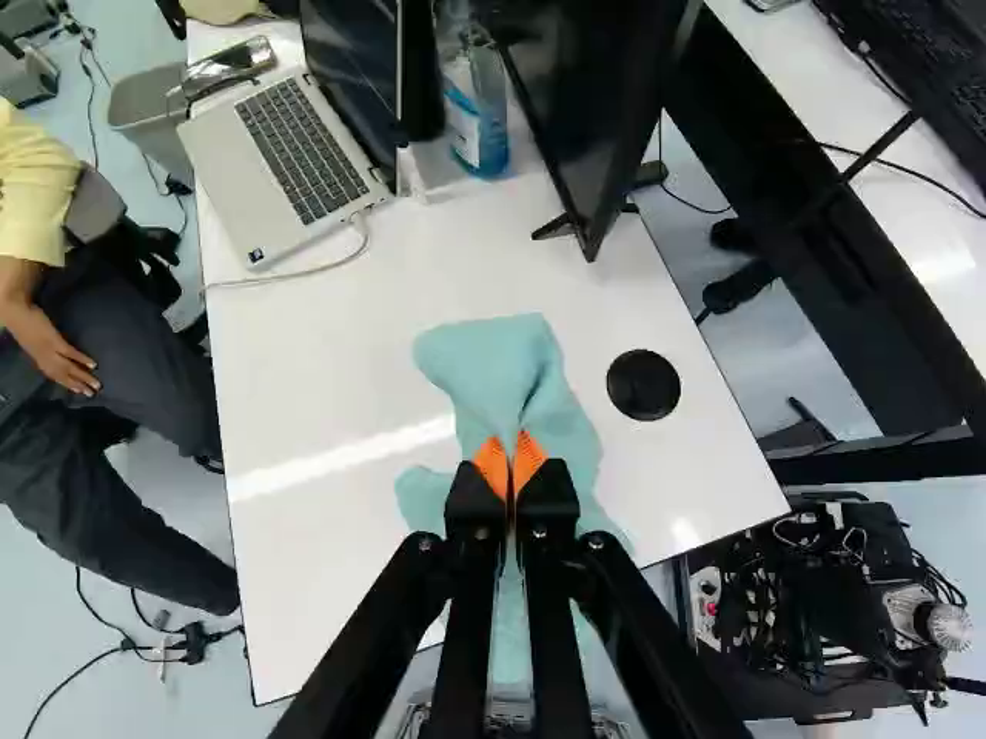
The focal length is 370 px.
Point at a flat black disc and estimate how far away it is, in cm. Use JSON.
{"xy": [641, 385], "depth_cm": 44.7}
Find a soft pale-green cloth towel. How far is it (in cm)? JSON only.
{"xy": [493, 362], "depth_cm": 20.6}
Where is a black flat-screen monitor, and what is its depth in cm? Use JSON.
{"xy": [593, 91], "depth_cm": 31.9}
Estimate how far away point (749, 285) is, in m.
1.261
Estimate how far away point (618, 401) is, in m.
0.443
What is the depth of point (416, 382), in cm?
45.1
